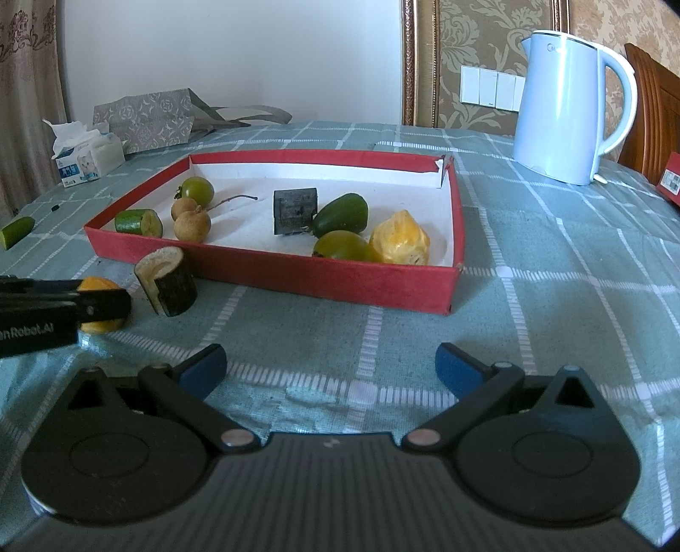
Operator: Okay, the box seen at 272,272 versus the tissue pack seen at 87,159: which one's closer to the camera?
[A] the tissue pack [B] the box
Robot: B
Operator: i need the depth for the table seen at 553,297
[A] 7.4 inches [B] 3.7 inches [C] 14.9 inches
Robot: A
Operator: What distance is the kettle seen at 566,106 from the camera at?
[A] 12.8 inches [B] 3.2 inches [C] 6.4 inches [D] 25.7 inches
Robot: A
Operator: Relative to the camera, is the spot at pixel 178,349 farther off than the spot at pixel 258,77?
[A] No [B] Yes
Robot: A
Operator: So how far is the kettle seen at 566,106 from the tissue pack seen at 87,159?
[A] 60.5 inches [B] 113.3 inches [C] 32.3 inches
Robot: C
Operator: Who's closer to the camera, the spot at pixel 475,174 or the spot at pixel 469,413?
[A] the spot at pixel 475,174 [B] the spot at pixel 469,413
Robot: B
Operator: What's the distance to the spot at pixel 282,465 from the camera position?
[A] 0.7 inches [B] 1.9 inches [C] 1.1 inches
Robot: B
